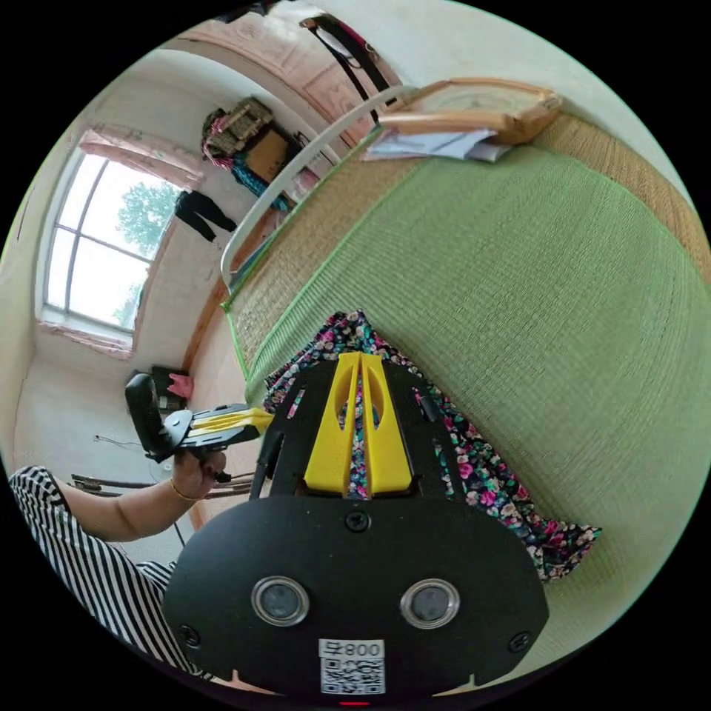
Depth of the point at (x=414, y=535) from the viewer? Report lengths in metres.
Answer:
Somewhere near 0.04 m.
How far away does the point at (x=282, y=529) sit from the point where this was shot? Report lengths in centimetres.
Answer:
Around 4 cm.
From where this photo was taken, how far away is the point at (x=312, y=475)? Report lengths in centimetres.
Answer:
Close to 6 cm.
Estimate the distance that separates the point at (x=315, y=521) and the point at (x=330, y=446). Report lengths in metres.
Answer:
It's about 0.03 m.
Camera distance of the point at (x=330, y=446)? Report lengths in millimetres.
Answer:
Close to 70 mm.
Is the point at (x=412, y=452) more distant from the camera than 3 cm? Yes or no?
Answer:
yes
